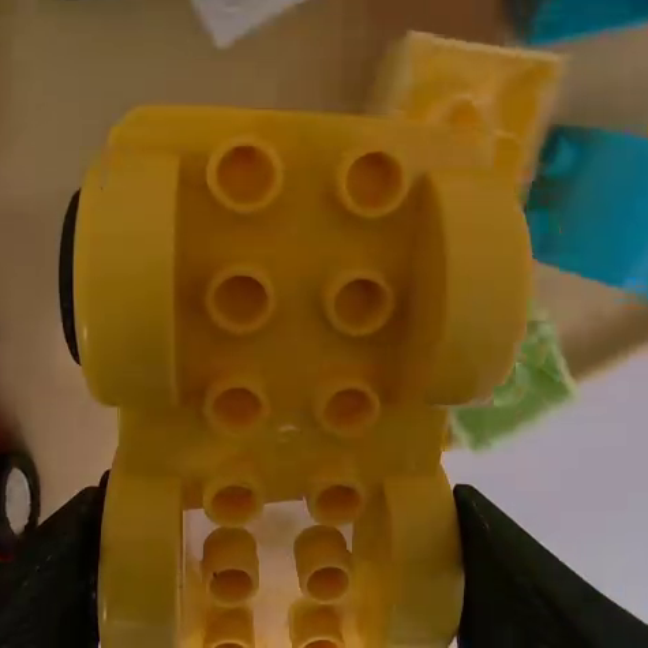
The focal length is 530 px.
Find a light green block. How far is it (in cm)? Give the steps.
Pixel: (520, 389)
Edges: (471, 448), (559, 347)
Size in pixels = √((559 - 471)² + (448 - 347)²) = 134 px
Physical size ≈ 3.4 cm
Distance from the camera = focal length × physical size / size in pixels = 530 × 3.4 / 134 = 13.4 cm
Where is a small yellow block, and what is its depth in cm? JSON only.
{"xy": [472, 96], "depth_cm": 10.6}
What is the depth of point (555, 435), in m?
0.169
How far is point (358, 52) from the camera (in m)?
0.120
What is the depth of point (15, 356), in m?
0.141
